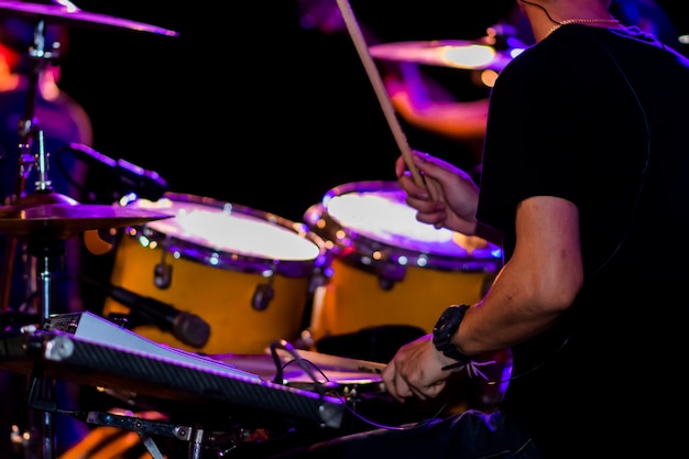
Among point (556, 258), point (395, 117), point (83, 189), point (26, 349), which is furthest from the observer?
point (83, 189)

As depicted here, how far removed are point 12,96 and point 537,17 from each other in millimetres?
4082

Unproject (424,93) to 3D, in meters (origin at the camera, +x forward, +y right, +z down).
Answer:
(9.92, 0.43, -0.74)

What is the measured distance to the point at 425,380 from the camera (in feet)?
11.3

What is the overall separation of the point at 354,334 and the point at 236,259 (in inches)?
20.6

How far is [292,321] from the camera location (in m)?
6.18

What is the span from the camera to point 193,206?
22.5ft

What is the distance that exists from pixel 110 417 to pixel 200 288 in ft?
8.42

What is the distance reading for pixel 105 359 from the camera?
7.48 feet

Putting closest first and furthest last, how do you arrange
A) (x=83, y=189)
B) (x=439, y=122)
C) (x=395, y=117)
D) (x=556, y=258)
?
(x=556, y=258)
(x=395, y=117)
(x=83, y=189)
(x=439, y=122)

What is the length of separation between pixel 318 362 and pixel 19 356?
2.05 meters

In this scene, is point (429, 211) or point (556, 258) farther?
point (429, 211)

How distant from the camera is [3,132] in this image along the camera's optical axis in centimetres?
716

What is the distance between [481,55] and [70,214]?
3.51 m

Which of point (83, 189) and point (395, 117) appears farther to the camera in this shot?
point (83, 189)

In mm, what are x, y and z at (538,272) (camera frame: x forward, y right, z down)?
(3018, 321, 71)

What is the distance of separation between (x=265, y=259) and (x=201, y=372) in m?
3.48

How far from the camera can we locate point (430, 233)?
6.62 metres

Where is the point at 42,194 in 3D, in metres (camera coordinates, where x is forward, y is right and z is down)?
(4.56, -0.75, -0.09)

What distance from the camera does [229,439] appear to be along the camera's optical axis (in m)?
3.43

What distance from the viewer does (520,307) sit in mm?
3098

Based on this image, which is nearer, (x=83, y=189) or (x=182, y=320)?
(x=182, y=320)

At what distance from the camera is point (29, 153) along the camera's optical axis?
5383 millimetres
